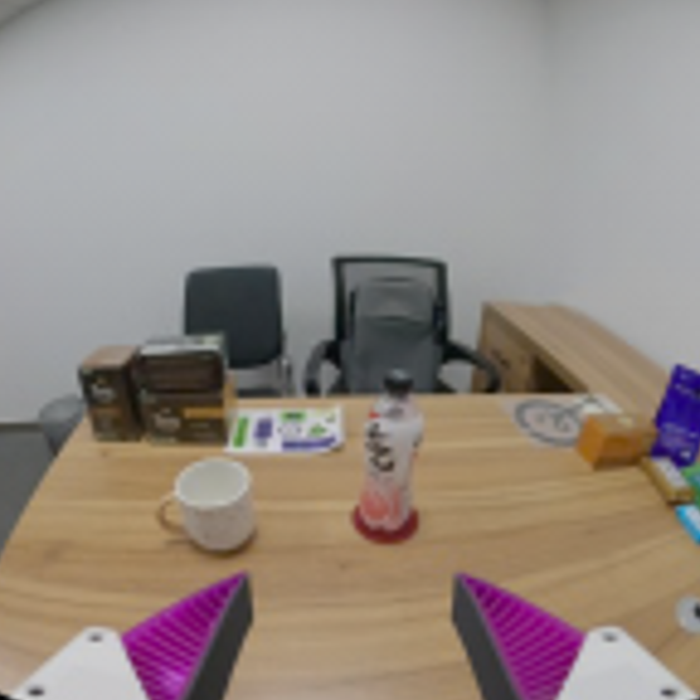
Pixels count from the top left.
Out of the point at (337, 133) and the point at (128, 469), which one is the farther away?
the point at (337, 133)

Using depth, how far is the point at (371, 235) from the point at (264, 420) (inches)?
49.4 inches

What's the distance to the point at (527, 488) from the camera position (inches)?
23.5 inches

